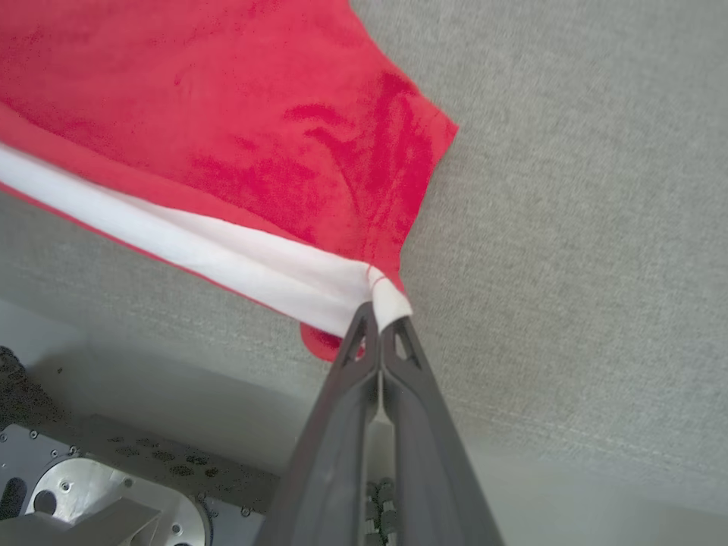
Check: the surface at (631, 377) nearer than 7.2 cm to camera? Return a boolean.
false
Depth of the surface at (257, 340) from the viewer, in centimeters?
approx. 17.5 cm
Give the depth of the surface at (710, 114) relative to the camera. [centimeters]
approx. 17.9 cm
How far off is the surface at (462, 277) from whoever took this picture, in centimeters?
approx. 17.2 cm
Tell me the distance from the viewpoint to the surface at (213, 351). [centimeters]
approx. 17.6 cm
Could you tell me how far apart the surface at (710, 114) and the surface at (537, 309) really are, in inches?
approx. 5.6 in
